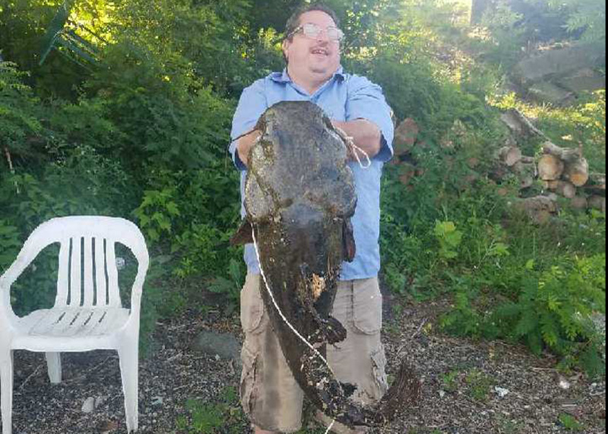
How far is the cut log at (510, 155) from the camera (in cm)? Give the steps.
Endpoints: (498, 156), (522, 156)
Real span ≈ 29.2 cm
Span in the image = 522 - 498 = 24 px
Focal length ≈ 580 px
Depth = focal length · real span / span in the image = 580 · 29.2 / 24 = 705.7 cm
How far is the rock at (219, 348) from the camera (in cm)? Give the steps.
Endpoints: (192, 340), (240, 359)
Real span ≈ 38.5 cm
Span in the image = √((240 - 192)² + (359 - 340)²) = 52 px
Depth = focal length · real span / span in the image = 580 · 38.5 / 52 = 429.4 cm
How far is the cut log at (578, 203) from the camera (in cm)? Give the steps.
Endpoints: (570, 202), (587, 202)
Real span ≈ 21.5 cm
Span in the image = 587 - 570 = 17 px
Depth = focal length · real span / span in the image = 580 · 21.5 / 17 = 733.5 cm
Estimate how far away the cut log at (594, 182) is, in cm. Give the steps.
Endpoints: (594, 172), (594, 194)
Real span ≈ 27.3 cm
Span in the image = 194 - 172 = 22 px
Depth = focal length · real span / span in the image = 580 · 27.3 / 22 = 719.7 cm
